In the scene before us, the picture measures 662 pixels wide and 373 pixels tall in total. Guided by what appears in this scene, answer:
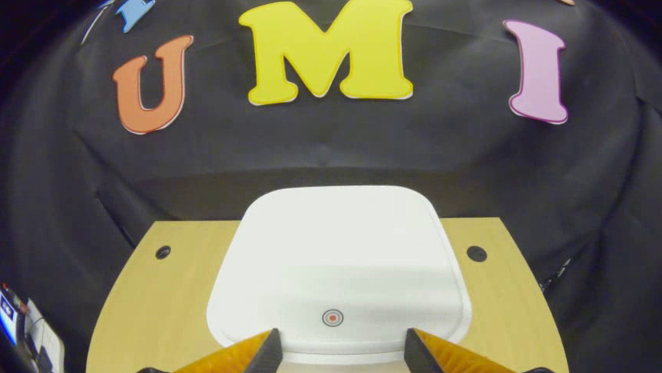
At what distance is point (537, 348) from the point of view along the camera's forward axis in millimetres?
245

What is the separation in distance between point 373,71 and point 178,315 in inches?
27.78

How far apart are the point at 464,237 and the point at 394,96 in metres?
0.420

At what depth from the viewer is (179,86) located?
472mm

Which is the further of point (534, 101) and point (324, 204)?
point (534, 101)

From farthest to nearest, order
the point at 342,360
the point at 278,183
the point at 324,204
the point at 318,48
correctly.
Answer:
the point at 278,183
the point at 318,48
the point at 324,204
the point at 342,360

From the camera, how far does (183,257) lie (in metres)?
0.561

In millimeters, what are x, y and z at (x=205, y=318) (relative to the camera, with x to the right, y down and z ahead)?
(-271, 292, 398)

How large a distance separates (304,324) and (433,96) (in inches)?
19.37

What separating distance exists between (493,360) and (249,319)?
1.428 feet

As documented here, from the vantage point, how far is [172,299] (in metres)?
0.438

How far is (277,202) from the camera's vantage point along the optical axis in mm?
268

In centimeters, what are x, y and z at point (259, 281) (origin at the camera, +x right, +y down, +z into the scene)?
(-6.0, 8.6, 18.5)

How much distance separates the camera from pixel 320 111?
50.5cm

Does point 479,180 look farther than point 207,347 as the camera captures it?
Yes

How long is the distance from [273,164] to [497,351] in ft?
2.153

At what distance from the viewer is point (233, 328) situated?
0.149 m

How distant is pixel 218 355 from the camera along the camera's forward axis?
90 millimetres

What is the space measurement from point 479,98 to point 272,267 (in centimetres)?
50.6

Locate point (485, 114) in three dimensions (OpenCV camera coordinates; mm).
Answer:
(314, -188, 431)

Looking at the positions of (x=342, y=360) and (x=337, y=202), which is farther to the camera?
(x=337, y=202)

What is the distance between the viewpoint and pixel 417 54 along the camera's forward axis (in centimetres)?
40.6

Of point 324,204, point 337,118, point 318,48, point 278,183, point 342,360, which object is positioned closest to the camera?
point 342,360
